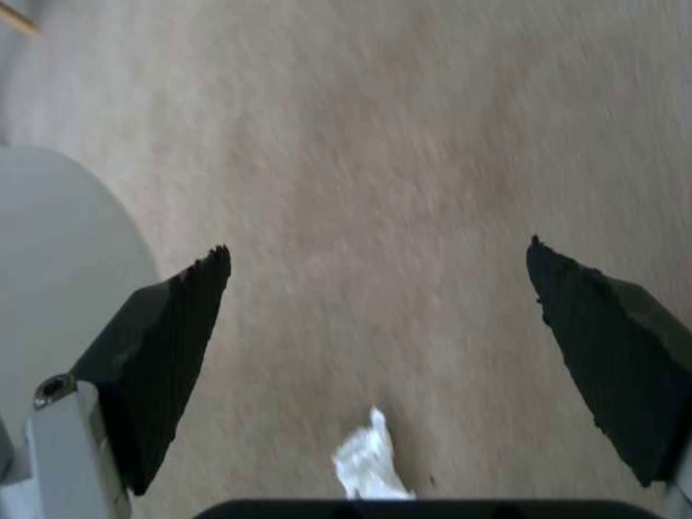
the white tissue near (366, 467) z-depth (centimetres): 41.3
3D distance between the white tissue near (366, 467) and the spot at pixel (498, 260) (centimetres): 22.3
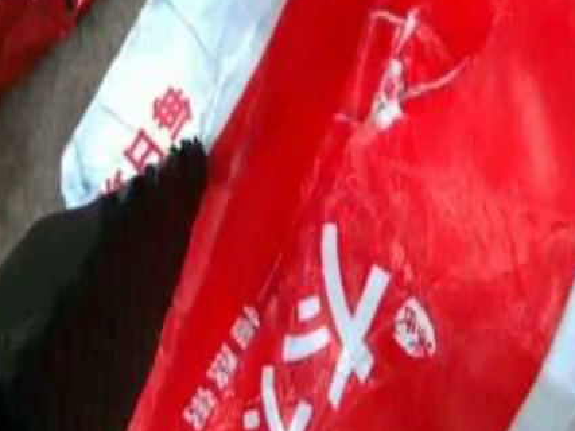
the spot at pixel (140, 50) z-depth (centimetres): 13.8
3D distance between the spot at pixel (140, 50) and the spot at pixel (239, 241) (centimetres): 3.5
